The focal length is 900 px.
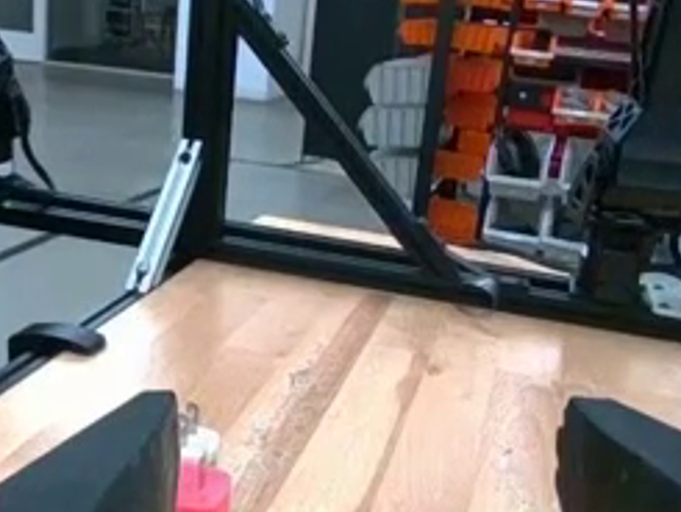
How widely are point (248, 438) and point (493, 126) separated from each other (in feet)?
6.64

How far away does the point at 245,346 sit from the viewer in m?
0.64

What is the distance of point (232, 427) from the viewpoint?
52.1 cm

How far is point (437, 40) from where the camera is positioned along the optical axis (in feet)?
7.95

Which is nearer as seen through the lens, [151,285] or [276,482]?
[276,482]

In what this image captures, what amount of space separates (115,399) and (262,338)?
14.7cm

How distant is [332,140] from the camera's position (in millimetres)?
766

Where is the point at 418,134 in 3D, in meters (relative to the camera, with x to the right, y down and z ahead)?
(0.208, -0.332, 2.518)

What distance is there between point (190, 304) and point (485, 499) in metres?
0.31

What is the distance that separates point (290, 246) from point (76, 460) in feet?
2.48

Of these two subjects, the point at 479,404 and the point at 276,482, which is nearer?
the point at 276,482

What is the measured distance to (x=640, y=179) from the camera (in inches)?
27.86

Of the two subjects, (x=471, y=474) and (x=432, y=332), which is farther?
(x=432, y=332)

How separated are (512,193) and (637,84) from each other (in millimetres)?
1710

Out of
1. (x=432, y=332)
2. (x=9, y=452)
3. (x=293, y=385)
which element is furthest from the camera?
(x=432, y=332)

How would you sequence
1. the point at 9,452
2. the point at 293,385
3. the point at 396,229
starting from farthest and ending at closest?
the point at 396,229 > the point at 293,385 > the point at 9,452

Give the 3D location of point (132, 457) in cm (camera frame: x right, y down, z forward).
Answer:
(-2.0, 1.9, 8.3)

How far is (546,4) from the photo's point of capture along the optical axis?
7.726ft

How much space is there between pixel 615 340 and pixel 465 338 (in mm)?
127

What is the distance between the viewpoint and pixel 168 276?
30.42 inches

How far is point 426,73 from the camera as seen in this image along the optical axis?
2476 mm

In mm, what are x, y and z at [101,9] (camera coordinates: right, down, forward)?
(-1298, -1328, 4804)

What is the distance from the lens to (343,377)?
1.998 ft
